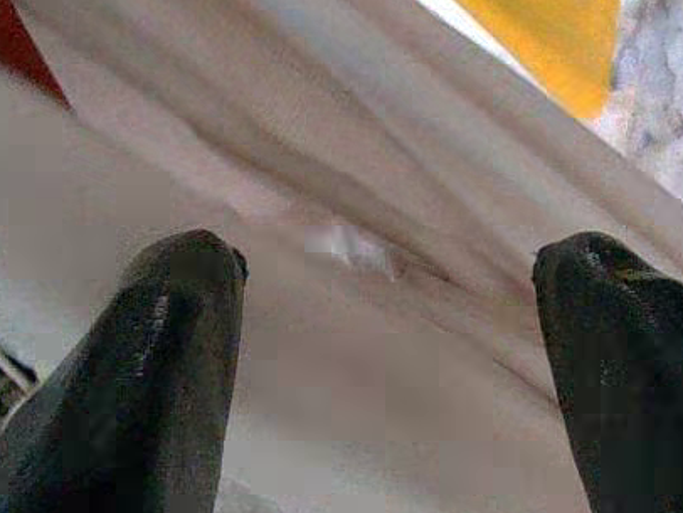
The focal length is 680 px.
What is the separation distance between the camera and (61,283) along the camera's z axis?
0.315ft

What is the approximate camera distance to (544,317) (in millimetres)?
99

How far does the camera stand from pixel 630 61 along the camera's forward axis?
3.328 feet

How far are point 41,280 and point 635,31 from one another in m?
1.125

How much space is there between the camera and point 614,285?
0.076m

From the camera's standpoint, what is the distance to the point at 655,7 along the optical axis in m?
1.024

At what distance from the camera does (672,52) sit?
37.66 inches

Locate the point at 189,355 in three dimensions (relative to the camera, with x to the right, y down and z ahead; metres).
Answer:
(-0.015, 0.010, 0.071)

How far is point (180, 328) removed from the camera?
7.2cm

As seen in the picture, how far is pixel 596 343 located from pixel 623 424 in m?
0.010

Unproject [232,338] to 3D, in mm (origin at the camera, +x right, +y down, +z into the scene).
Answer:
(-14, 11, 93)

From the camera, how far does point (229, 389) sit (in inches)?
3.59

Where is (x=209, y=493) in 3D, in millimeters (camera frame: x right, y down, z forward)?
(-15, 28, 81)

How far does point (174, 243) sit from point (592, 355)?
0.055m

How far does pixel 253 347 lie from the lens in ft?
0.353
